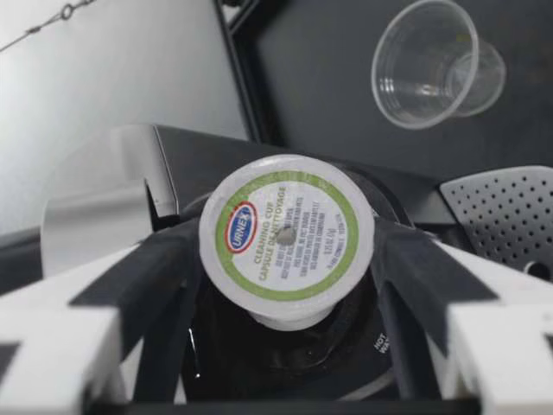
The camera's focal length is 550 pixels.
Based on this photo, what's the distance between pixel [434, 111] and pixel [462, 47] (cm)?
5.9 cm
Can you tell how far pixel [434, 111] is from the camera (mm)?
425 mm
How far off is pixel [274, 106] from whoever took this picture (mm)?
615 mm
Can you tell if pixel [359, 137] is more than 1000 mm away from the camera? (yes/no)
no
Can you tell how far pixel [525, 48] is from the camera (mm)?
399 mm
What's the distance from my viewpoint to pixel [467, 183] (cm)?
40.8 cm
